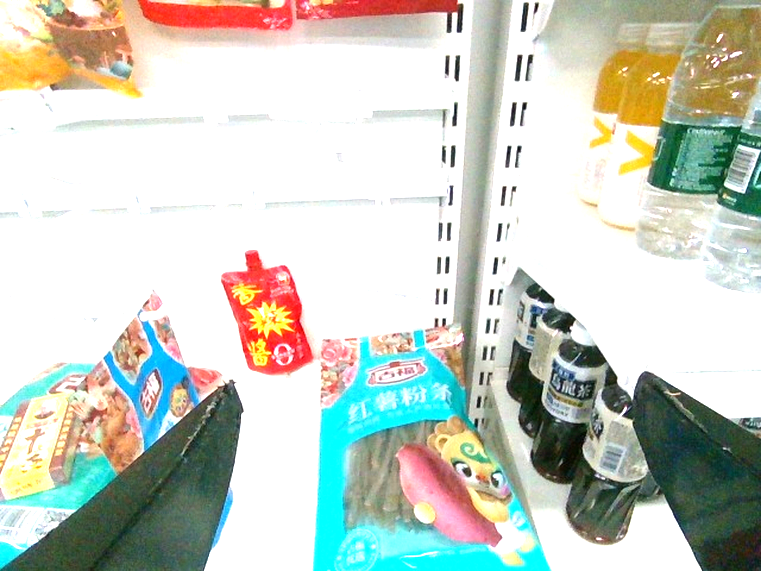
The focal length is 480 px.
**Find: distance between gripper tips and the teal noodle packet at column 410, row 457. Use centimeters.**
From the fingertips, the distance to the teal noodle packet at column 410, row 457 comes to 40.3 cm.

